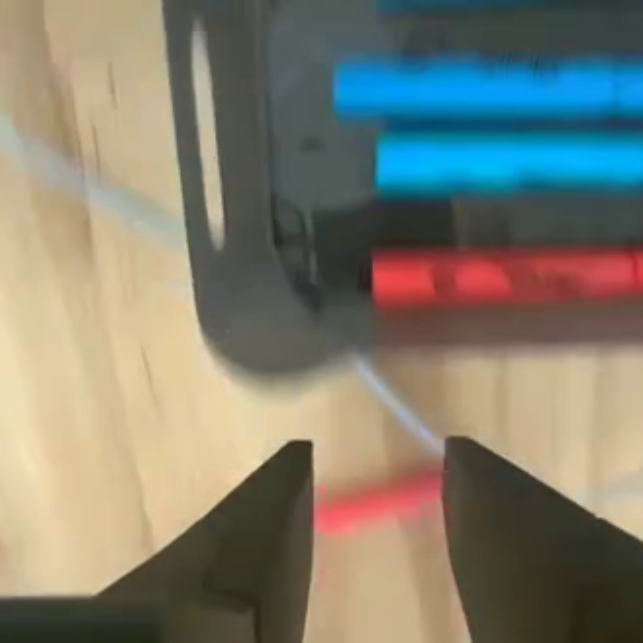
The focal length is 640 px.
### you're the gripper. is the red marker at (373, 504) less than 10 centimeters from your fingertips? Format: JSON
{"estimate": false}

